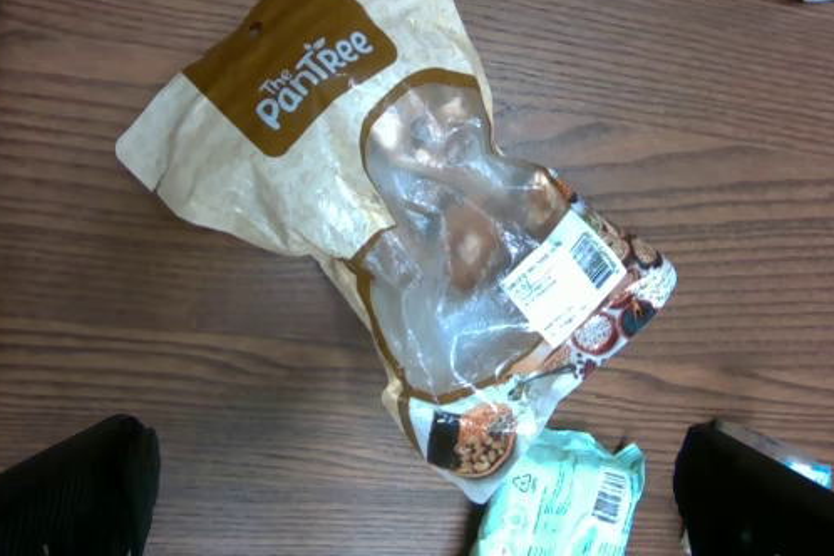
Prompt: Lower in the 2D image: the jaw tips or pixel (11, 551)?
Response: pixel (11, 551)

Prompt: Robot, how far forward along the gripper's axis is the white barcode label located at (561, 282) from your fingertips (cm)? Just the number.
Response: 13.3

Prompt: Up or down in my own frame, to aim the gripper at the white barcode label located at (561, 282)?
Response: down

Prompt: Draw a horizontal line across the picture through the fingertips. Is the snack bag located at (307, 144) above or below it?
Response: above

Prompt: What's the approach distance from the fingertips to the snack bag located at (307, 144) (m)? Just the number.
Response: 0.126

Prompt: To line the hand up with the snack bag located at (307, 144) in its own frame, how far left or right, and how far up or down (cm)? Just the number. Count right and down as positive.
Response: -3.8, -2.1

